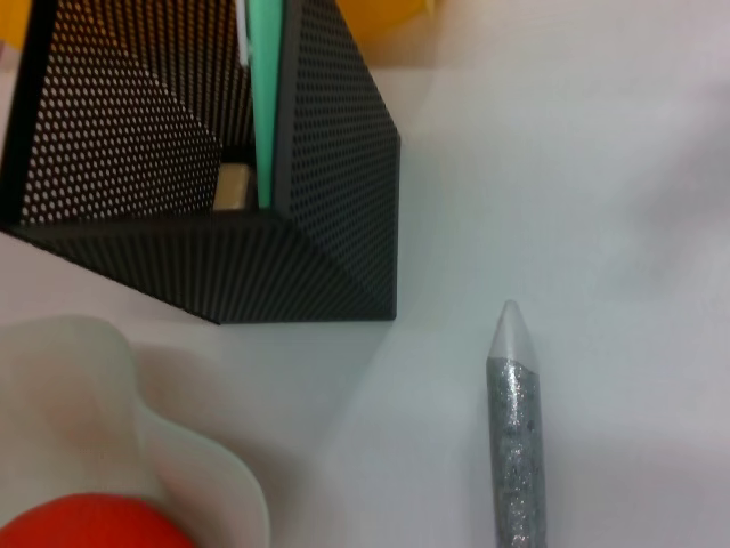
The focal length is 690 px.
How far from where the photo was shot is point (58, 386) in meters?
0.230

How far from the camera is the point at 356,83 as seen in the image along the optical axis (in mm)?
205

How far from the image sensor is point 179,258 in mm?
176

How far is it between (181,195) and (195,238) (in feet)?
0.290

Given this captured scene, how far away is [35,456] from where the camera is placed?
25.6 cm

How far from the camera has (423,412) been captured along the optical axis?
0.231 m

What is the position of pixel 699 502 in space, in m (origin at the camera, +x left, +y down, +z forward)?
(-0.098, 0.065, 0.202)

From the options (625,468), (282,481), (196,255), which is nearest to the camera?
(196,255)

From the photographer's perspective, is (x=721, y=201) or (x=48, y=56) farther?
(x=721, y=201)

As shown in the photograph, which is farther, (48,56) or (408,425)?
(408,425)

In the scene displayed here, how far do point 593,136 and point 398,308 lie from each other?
0.294ft

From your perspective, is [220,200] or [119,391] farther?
[220,200]

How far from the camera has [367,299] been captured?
8.52 inches

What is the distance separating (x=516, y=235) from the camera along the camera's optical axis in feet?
0.784

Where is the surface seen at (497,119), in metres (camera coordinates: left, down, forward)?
(-0.051, -0.057, 0.253)

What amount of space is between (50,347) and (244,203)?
0.079 metres

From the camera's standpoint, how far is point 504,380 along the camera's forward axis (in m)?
0.215

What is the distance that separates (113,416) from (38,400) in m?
0.030

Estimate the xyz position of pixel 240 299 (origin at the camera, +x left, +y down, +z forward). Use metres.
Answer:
(0.037, 0.007, 0.221)

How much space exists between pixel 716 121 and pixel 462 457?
0.452ft

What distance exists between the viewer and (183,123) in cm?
24.4

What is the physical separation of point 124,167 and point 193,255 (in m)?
0.056

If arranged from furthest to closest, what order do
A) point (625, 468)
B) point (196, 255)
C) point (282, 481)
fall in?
point (282, 481) > point (625, 468) > point (196, 255)
